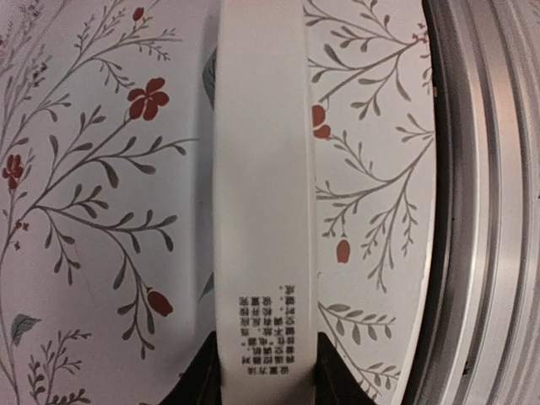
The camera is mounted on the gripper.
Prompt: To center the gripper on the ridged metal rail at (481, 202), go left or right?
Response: right

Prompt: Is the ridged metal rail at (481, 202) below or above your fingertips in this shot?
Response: above

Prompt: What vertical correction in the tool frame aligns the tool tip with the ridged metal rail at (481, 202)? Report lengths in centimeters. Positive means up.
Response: +3.9

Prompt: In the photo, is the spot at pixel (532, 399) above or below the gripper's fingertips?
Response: below

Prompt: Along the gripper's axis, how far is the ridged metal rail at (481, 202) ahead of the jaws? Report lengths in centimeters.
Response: 3.5

